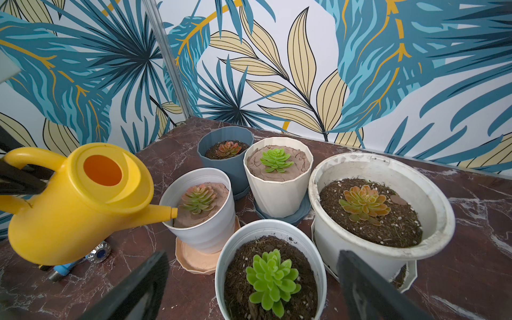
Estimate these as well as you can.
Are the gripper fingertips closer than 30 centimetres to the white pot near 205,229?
yes
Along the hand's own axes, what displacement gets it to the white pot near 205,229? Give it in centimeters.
left by 7.6 centimetres / down by 13.8 centimetres / forward by 14.7 centimetres
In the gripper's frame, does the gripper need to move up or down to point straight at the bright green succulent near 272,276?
down
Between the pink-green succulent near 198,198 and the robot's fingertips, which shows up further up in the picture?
the pink-green succulent near 198,198
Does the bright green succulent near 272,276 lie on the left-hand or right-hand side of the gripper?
right
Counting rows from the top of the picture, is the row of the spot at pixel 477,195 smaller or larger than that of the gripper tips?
smaller
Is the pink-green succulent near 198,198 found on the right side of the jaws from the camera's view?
no
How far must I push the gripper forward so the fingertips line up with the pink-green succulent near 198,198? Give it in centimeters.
19.7 centimetres
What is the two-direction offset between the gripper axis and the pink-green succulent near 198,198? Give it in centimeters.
left by 9.9 centimetres / down by 11.9 centimetres
